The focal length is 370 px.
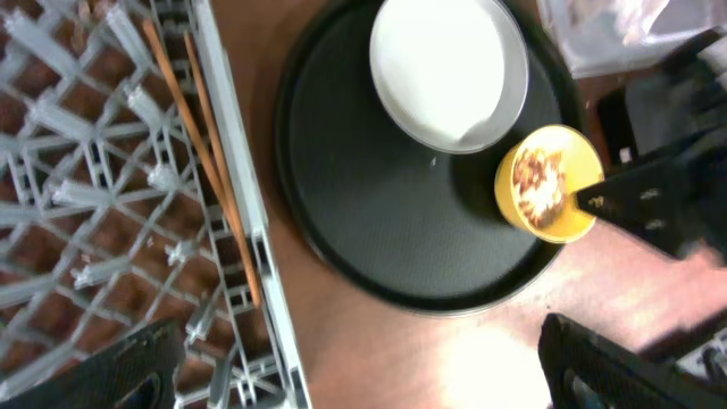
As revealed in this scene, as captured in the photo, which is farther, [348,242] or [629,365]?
[348,242]

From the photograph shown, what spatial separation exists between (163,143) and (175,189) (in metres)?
0.04

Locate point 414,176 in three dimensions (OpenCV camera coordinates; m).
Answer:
(0.053, -0.031, 0.392)

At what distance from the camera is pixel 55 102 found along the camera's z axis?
292mm

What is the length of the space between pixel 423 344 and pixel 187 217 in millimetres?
263

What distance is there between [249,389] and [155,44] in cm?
30.4

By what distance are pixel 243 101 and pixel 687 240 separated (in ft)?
1.17

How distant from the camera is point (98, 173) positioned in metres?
0.30

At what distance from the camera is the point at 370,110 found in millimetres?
381

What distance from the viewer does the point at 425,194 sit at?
15.53 inches

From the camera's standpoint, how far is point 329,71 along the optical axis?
1.214 ft

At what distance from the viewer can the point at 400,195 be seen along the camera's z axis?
15.21 inches

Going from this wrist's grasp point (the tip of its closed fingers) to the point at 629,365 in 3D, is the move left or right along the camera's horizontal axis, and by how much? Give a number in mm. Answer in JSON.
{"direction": "right", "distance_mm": 49}

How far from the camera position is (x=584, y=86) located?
468 mm

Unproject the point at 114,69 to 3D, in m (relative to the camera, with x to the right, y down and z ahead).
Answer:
(-0.212, -0.115, 0.310)

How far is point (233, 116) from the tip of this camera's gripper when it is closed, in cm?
19.9

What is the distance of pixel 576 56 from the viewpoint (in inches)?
17.56

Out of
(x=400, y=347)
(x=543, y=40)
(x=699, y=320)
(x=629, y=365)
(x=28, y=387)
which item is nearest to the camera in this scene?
(x=629, y=365)

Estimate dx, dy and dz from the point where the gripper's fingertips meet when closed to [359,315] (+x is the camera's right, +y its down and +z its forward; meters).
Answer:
(-0.004, 0.076, 0.275)

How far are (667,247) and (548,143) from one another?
0.20 m

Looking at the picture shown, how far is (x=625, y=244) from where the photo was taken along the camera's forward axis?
474 millimetres

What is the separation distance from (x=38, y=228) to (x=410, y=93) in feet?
1.16

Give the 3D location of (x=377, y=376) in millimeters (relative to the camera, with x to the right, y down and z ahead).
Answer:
(13, 173, 372)

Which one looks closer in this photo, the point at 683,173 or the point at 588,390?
the point at 588,390

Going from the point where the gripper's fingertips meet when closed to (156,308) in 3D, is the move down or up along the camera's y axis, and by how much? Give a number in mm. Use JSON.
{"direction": "down", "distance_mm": 53}

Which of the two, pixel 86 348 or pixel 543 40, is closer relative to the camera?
pixel 86 348

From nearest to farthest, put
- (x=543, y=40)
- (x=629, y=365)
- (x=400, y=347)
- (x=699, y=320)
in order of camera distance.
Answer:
1. (x=629, y=365)
2. (x=400, y=347)
3. (x=543, y=40)
4. (x=699, y=320)
